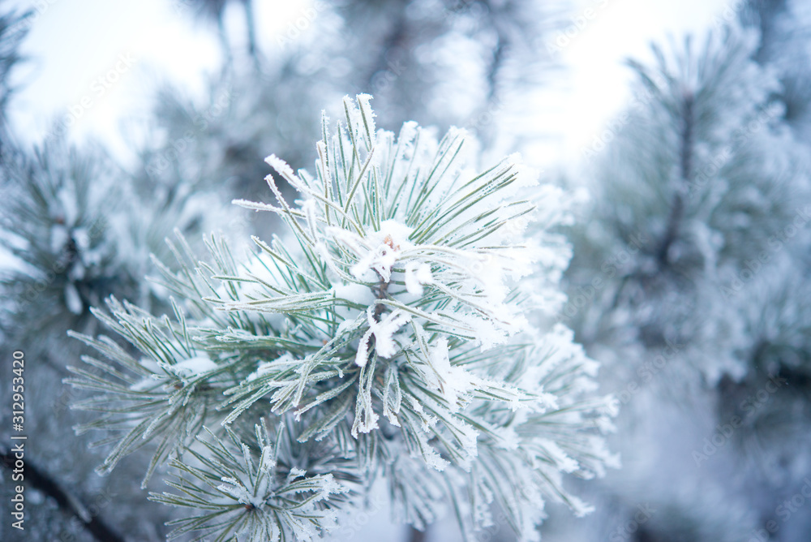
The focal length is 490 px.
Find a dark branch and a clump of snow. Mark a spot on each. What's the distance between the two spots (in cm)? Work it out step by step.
Dark branch: pixel (684, 176), depth ≈ 34.6 cm
Clump of snow: pixel (380, 251), depth ≈ 16.2 cm
Gap in the image plane ≈ 21.3 cm
Depth gap = 34.6 − 16.2 = 18.4 cm
Distance = √(gap in the image plane² + depth gap²) = √(21.3² + 18.4²) = 28.1 cm
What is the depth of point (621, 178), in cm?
37.4
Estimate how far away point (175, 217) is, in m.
0.290
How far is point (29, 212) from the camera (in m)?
0.261
